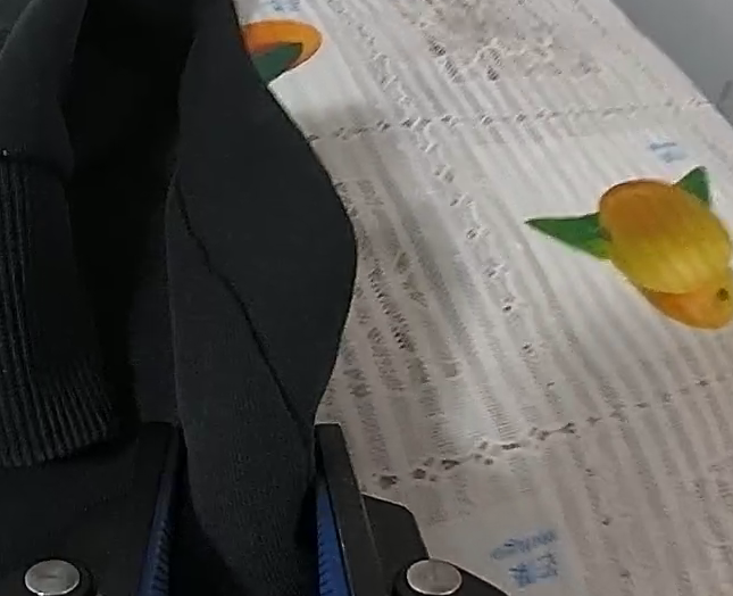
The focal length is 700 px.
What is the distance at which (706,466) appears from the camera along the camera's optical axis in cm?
16.8

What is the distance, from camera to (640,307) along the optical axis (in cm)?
19.9

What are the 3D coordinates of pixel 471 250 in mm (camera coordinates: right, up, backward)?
(31, 14, -206)

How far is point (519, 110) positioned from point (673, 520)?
15.5 cm

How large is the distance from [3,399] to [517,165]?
176 millimetres

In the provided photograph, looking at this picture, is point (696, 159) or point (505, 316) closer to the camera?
point (505, 316)

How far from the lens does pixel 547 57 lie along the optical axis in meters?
0.278

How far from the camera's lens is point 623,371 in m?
0.184

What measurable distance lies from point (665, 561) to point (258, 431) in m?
0.108

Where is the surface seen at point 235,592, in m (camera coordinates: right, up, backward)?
(-0.019, -0.046, -0.102)

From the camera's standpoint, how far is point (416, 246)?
20.5cm

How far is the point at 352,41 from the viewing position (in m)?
0.269

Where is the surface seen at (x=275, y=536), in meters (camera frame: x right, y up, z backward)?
(-0.013, -0.037, -0.105)

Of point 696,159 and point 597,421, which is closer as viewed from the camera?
point 597,421

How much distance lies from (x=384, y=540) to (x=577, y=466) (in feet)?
0.292

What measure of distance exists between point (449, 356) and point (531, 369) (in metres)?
0.022

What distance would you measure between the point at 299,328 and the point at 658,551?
0.342 ft

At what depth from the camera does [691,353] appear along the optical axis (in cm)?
19.0

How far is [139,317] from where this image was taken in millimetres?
142

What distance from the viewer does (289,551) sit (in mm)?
105

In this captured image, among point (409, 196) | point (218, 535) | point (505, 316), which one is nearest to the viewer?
point (218, 535)

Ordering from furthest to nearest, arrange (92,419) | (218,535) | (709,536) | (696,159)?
1. (696,159)
2. (709,536)
3. (92,419)
4. (218,535)
